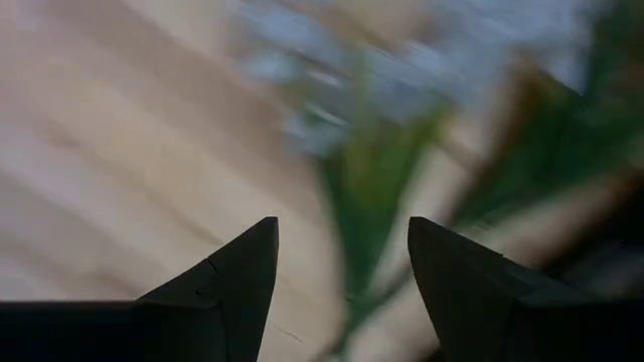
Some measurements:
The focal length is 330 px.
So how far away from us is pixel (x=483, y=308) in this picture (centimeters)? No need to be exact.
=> 7 centimeters
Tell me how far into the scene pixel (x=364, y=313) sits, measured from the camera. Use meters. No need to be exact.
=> 0.24 meters
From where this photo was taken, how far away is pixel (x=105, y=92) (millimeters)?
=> 192 millimeters
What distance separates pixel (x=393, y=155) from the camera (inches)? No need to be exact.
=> 7 inches
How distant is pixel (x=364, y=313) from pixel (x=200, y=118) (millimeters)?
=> 176 millimeters
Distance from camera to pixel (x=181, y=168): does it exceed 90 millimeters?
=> yep
